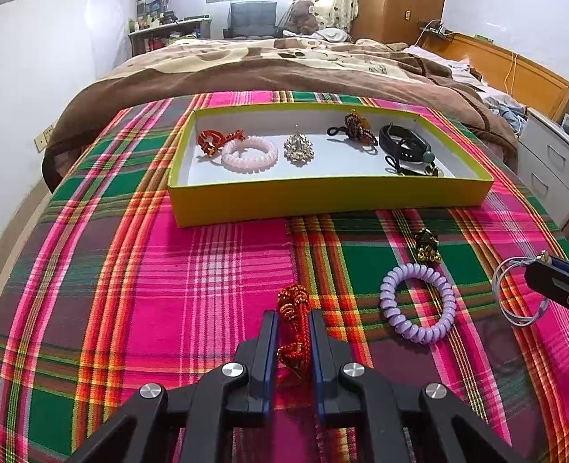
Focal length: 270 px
Operator: What's the z-distance of the surface at (143,368) from the camera? A rough figure will do.
Robot: 109 mm
Operator: What's the depth of the surface at (441,65) in this frame? A rough figure will do.
Robot: 1080 mm
Operator: From where the camera stands, is the surface at (212,213) or the surface at (419,357) closer?
Robot: The surface at (419,357)
Operator: Which has more distance from the camera: the surface at (219,369) or the surface at (414,298)?
Robot: The surface at (414,298)
Operator: Estimate the camera's range to the surface at (171,33). A rough figure will do.
Robot: 1904 mm
Operator: The surface at (171,33) and the surface at (441,65): distance? A rough figure will do.
Robot: 2345 mm
